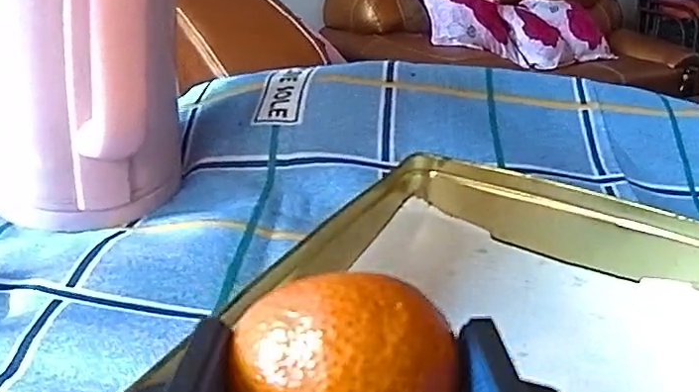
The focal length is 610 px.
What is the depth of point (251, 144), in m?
0.416
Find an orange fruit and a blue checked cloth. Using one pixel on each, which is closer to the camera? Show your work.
Orange fruit: pixel (342, 363), depth: about 9.9 cm
Blue checked cloth: pixel (83, 310), depth: about 26.3 cm
Comparison: 9.9 < 26.3
Answer: orange fruit
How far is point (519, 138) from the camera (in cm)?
42.4
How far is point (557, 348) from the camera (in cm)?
25.7
